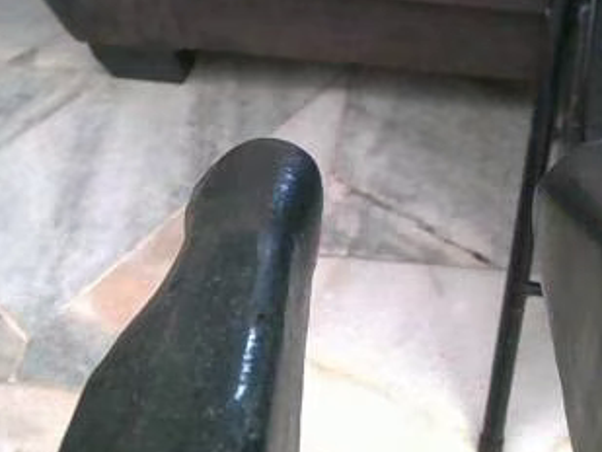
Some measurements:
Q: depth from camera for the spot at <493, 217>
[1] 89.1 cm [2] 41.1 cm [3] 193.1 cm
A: [1] 89.1 cm
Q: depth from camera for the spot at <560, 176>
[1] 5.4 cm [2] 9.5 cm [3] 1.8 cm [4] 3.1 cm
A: [2] 9.5 cm
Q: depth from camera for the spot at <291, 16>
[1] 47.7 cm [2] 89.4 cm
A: [2] 89.4 cm
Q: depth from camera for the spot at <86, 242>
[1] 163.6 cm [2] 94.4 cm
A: [2] 94.4 cm
